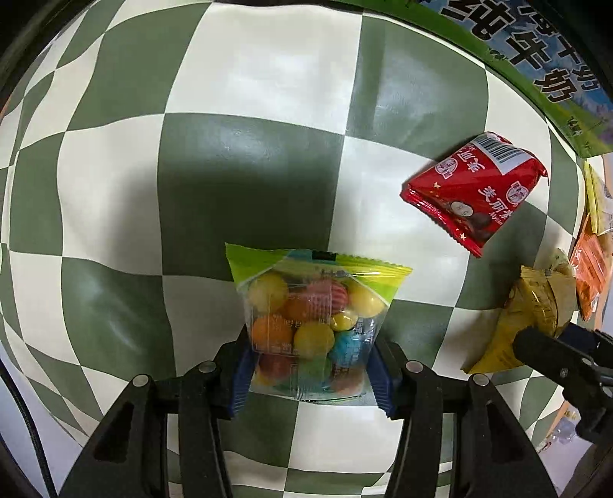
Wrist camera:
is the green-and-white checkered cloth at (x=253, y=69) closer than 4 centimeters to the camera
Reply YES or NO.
NO.

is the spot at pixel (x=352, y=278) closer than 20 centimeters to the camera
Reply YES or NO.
YES.

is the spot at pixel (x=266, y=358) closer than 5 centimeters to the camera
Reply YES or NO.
NO.

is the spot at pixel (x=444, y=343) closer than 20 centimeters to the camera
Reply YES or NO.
YES.

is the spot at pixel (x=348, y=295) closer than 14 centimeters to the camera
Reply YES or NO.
YES.

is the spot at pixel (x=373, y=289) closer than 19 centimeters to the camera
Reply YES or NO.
YES.

